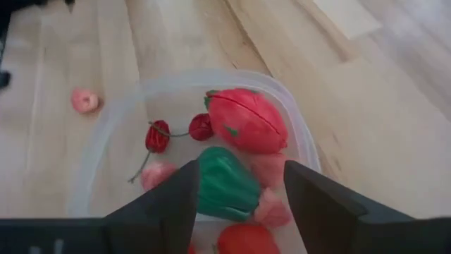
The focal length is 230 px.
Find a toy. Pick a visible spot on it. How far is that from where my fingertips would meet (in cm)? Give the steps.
Where the fingertips would meet: at (246, 167), depth ≈ 10.9 cm
Toy: at (248, 124), depth ≈ 16.1 cm
Ahead = object depth - fingertip depth = 16.1 - 10.9 = 5.2 cm
Right of the fingertips ≈ 0.7 cm
Down from the fingertips ≈ -2.1 cm
Straight-line distance = sqrt(ahead^2 + right^2 + down^2) = sqrt(5.2^2 + 0.7^2 + (-2.1)^2) = 5.7 cm
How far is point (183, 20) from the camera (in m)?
0.30
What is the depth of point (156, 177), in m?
0.17
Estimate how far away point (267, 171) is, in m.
0.17
